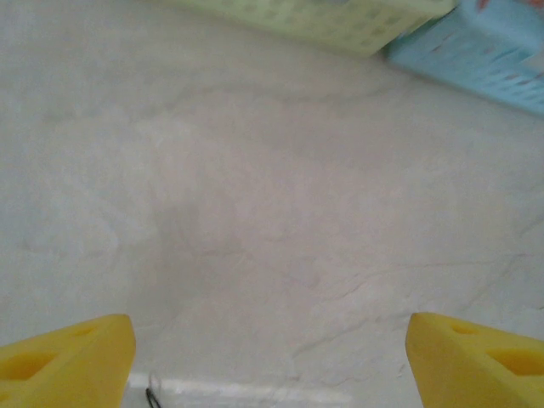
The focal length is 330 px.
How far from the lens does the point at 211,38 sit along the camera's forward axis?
23.8cm

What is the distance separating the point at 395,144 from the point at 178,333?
22.0 cm

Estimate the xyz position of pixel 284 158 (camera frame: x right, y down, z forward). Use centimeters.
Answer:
(1.3, -3.5, 24.9)

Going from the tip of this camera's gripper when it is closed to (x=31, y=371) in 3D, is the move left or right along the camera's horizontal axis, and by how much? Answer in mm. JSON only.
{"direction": "left", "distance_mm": 52}

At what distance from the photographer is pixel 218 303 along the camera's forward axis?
23.1 centimetres

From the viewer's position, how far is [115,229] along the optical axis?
0.710 ft

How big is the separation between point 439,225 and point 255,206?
0.527ft

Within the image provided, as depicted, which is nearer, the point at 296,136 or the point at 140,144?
the point at 140,144

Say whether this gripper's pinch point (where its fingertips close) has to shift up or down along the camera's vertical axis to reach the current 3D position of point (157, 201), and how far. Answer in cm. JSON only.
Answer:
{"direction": "up", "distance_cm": 3.8}

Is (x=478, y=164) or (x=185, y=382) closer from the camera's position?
(x=185, y=382)

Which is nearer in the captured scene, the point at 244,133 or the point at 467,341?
the point at 467,341

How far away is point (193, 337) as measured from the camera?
0.226 m

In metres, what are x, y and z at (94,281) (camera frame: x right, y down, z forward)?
(-0.110, 0.049, 0.212)

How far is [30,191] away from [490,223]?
35.9cm

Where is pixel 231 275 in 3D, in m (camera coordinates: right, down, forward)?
(-0.025, 0.050, 0.235)

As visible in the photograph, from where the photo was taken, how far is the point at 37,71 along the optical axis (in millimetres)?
208

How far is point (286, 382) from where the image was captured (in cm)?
24.1

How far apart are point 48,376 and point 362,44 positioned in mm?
263

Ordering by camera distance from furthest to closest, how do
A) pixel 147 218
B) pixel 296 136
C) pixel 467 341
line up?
pixel 296 136, pixel 147 218, pixel 467 341

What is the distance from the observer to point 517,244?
0.997 ft

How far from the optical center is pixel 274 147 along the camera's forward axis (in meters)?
0.247

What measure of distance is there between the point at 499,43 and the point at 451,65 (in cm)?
4.3

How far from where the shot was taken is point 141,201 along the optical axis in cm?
22.1

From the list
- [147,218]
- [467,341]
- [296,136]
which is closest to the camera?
[467,341]

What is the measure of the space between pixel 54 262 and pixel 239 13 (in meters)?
0.204

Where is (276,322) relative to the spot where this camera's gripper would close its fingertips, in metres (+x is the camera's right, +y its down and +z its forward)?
(0.006, 0.050, 0.149)

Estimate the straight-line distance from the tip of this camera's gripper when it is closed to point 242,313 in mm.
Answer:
150
